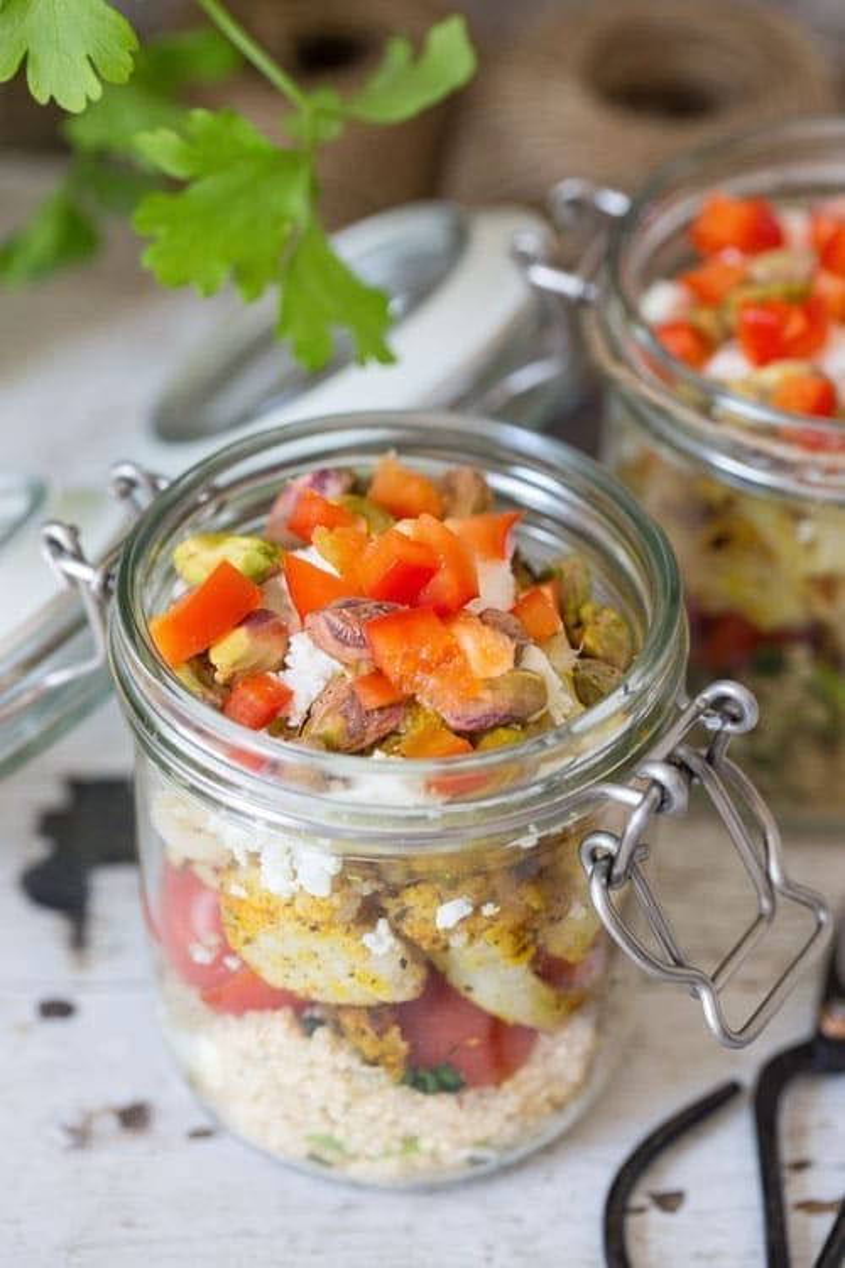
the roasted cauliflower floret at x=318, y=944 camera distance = 47 centimetres.
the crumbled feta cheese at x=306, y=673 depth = 47 centimetres.
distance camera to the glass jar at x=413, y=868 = 46 centimetres.
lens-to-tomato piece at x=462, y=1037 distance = 49 centimetres.
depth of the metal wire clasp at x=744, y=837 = 48 centimetres.
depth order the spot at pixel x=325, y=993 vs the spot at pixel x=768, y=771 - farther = The spot at pixel x=768, y=771.
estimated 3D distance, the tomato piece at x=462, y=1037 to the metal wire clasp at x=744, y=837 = 6 centimetres.
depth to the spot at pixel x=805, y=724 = 57 centimetres.
